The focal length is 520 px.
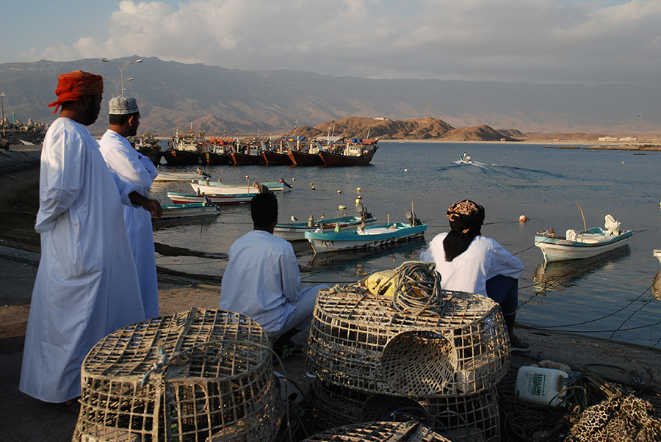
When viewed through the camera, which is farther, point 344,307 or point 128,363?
point 344,307

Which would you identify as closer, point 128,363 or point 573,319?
point 128,363

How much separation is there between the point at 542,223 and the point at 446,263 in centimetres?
2014

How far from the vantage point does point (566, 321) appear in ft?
30.6

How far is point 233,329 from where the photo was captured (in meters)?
2.54

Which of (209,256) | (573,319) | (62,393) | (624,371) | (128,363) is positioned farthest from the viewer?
(209,256)

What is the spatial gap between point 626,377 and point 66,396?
382 centimetres

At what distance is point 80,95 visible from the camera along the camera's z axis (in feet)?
10.3

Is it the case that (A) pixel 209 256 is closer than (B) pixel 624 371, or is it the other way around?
(B) pixel 624 371

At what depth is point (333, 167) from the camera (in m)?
54.7

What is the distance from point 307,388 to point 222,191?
22.6 metres

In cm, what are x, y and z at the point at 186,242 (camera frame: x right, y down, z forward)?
(-439, 66, 1595)

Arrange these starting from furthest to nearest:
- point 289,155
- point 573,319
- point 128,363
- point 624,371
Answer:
1. point 289,155
2. point 573,319
3. point 624,371
4. point 128,363

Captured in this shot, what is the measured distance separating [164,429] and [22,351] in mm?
2555

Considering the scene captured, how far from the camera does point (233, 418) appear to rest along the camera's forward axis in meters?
2.06

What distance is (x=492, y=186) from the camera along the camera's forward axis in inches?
1561

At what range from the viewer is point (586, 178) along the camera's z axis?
1843 inches

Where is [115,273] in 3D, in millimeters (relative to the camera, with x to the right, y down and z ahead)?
(-1286, 314, 3123)

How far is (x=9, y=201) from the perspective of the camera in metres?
17.6

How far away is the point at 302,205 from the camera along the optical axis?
26.9 metres

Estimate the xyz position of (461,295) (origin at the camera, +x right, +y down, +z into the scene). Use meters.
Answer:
(0.82, 0.46, 3.25)

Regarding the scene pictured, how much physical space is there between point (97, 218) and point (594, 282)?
40.5 ft

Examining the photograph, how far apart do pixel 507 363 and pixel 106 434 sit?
203cm
